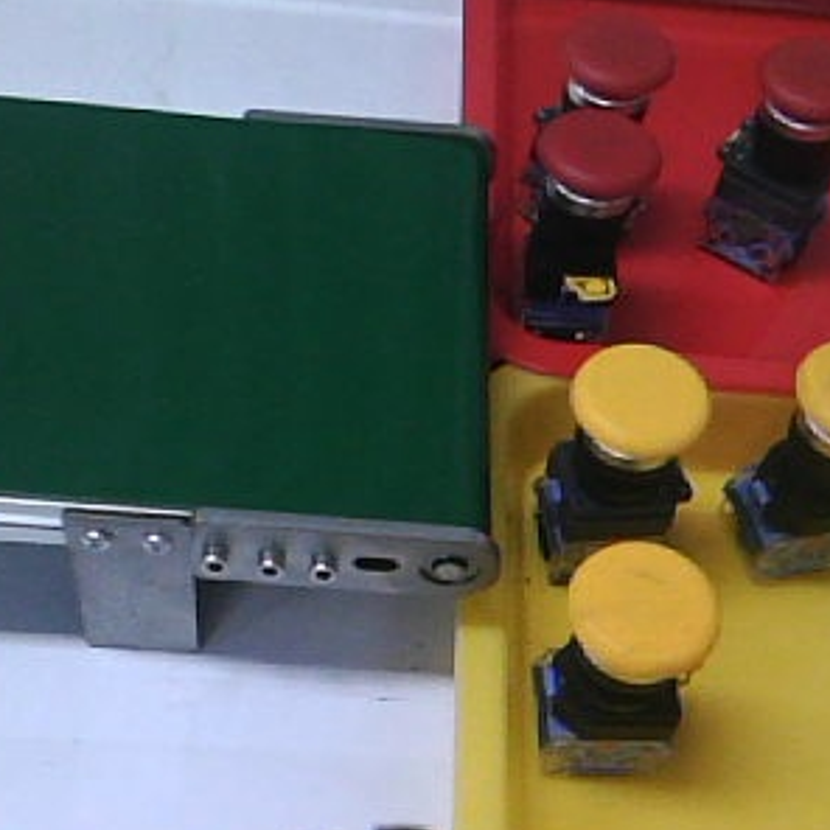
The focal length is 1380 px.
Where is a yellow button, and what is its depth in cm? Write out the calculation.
Position in the image: (640, 601)
Edge pixels: (570, 612), (716, 612)
Span in the image = 716 − 570 = 146 px
Physical span ≈ 3.5 cm
Distance from the camera = focal length × physical span / span in the image = 1380 × 3.5 / 146 = 33.1 cm
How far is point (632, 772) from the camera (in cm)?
39.2
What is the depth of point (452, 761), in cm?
39.7
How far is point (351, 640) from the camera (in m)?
0.42
